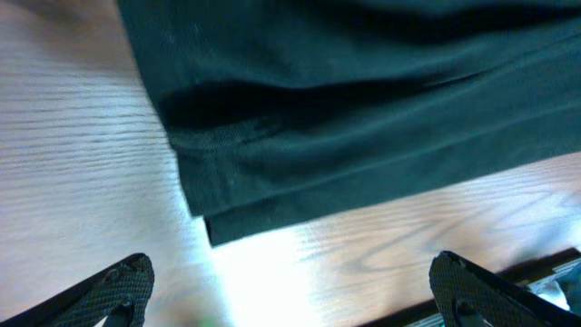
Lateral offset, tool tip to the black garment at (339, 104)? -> Right by 2.5 centimetres.
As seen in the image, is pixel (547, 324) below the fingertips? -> Yes.
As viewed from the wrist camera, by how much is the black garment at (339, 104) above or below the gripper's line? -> Up by 3.1 centimetres.
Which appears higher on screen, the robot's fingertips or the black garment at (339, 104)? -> The black garment at (339, 104).
